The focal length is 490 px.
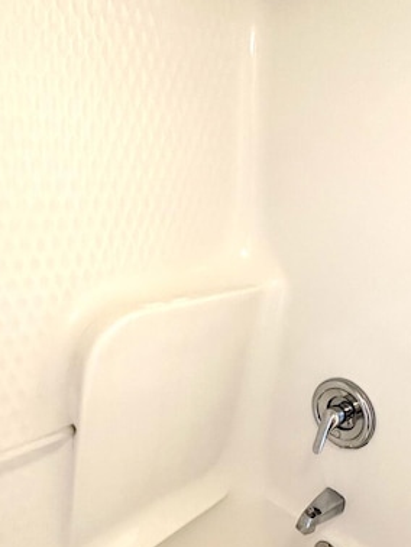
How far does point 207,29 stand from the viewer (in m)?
1.18

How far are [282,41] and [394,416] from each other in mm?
946

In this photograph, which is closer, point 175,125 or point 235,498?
point 175,125

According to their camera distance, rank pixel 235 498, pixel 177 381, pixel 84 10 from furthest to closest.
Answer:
pixel 235 498
pixel 177 381
pixel 84 10

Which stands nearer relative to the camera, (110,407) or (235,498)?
(110,407)

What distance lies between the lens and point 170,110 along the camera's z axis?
3.75 ft

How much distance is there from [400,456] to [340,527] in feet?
0.92

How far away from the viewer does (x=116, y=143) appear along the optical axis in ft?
3.47

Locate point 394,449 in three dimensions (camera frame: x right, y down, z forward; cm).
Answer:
(44, 41, 111)

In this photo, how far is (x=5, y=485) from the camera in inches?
38.6

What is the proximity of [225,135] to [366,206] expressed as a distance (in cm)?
41

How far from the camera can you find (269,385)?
1350 mm

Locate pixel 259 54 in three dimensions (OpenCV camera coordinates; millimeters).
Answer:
(142, -563, 1288)

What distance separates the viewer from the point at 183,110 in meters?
1.17

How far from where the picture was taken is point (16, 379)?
38.4 inches

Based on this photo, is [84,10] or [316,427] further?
[316,427]

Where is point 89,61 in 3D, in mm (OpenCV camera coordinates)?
(-230, -417, 988)

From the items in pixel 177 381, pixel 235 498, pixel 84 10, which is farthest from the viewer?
pixel 235 498

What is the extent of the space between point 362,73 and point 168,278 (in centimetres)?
64

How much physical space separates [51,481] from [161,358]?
354 millimetres

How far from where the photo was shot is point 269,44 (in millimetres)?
1271

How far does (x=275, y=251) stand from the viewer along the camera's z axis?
1.31 meters

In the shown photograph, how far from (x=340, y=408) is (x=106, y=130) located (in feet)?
2.74
